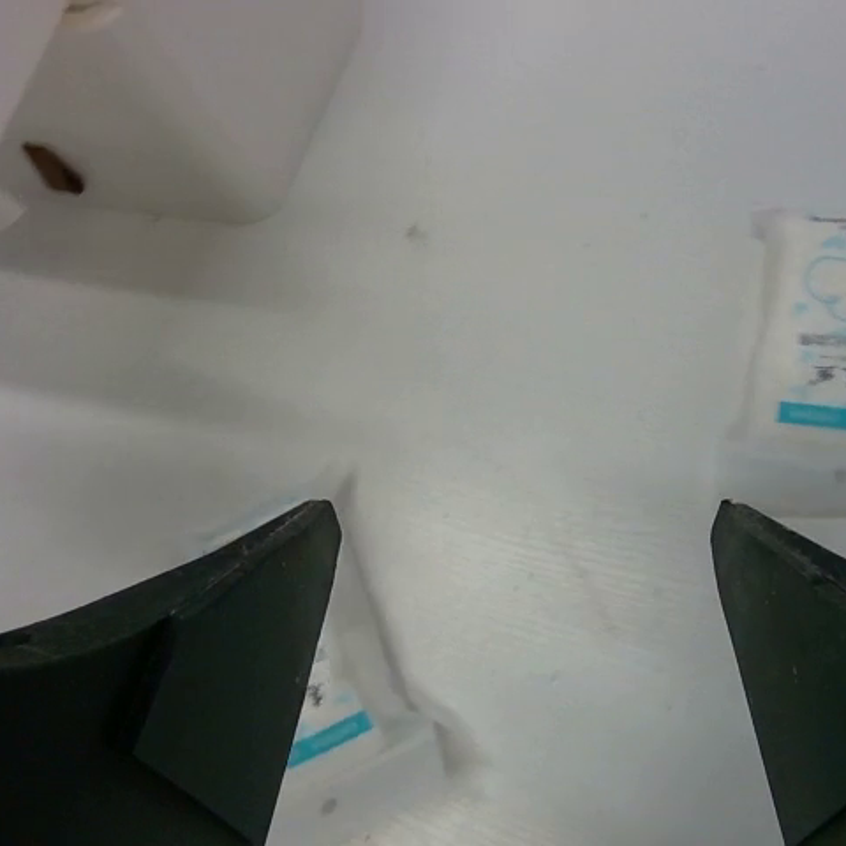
Please find the distance between the white packet at [831, 439] and the gripper's fingertips. 221 mm.
